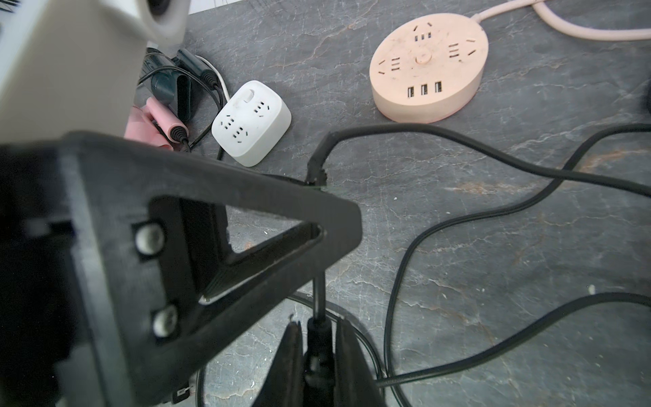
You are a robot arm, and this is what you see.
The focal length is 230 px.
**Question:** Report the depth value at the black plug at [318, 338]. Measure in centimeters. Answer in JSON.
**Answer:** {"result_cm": 8.0}

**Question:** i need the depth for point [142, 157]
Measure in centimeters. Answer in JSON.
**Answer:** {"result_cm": 5.4}

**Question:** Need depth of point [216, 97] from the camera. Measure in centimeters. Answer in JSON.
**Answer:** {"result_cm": 36.7}

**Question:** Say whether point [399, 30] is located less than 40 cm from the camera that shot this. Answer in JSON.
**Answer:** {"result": true}

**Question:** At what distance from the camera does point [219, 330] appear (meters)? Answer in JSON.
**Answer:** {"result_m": 0.065}

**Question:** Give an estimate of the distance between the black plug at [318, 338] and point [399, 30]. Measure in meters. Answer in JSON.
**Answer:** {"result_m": 0.294}

